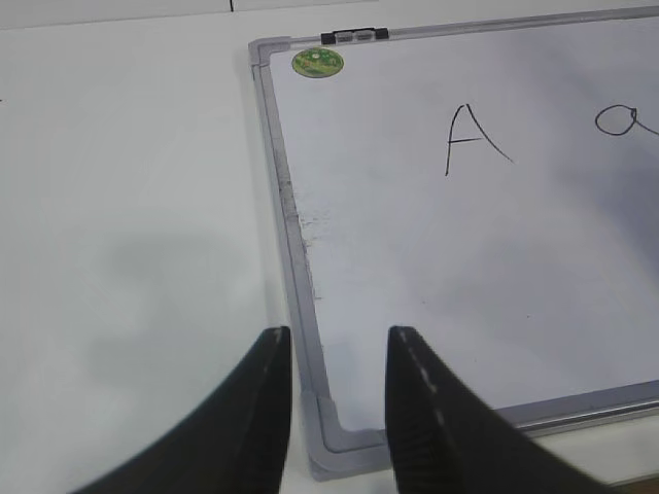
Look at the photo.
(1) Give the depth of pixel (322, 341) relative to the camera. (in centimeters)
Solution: Looks like 33.5 cm.
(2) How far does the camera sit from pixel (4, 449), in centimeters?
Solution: Roughly 29.3 cm.
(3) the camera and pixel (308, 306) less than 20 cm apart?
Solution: No.
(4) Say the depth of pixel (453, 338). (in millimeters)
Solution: Around 337 mm.
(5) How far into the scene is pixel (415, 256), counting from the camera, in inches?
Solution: It's 14.9 in away.
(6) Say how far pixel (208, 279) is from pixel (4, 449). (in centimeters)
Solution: About 15.3 cm, straight-line.
